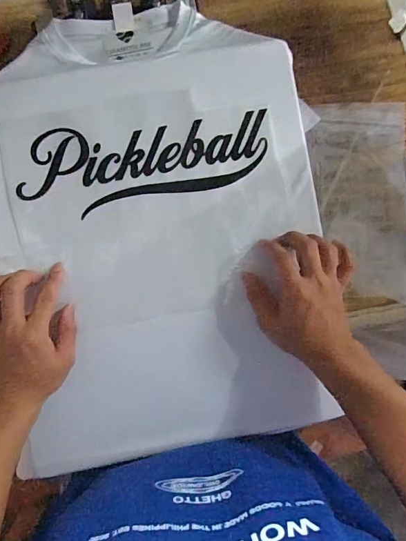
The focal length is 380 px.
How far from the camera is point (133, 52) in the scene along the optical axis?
0.48 m

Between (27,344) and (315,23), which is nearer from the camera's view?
(27,344)

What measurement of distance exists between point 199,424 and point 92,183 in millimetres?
306

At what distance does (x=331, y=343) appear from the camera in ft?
1.35

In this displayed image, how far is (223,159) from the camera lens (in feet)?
1.51

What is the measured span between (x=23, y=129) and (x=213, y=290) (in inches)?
11.42

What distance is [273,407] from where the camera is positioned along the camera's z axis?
47.0 centimetres

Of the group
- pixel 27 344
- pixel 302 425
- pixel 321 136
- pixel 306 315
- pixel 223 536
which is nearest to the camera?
pixel 223 536

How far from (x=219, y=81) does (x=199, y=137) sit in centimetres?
7.7

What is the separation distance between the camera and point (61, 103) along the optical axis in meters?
0.43

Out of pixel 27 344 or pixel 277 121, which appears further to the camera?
pixel 277 121

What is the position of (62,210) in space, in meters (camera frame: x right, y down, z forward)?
(-0.163, -0.070, 0.431)

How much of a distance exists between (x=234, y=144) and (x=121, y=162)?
5.35 inches

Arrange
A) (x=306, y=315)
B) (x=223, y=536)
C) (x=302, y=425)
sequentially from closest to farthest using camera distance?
(x=223, y=536) → (x=306, y=315) → (x=302, y=425)

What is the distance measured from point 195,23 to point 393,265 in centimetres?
46.6

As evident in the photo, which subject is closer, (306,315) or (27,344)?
(27,344)

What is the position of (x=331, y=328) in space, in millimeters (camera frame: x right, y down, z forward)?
(133, 60, 419)

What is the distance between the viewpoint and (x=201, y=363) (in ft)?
1.52

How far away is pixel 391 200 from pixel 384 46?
0.801ft

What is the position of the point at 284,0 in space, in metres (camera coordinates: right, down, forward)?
(0.125, -0.422, 0.618)

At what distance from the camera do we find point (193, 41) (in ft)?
1.59

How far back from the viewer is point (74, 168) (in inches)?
17.07

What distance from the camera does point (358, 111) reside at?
62.0 centimetres
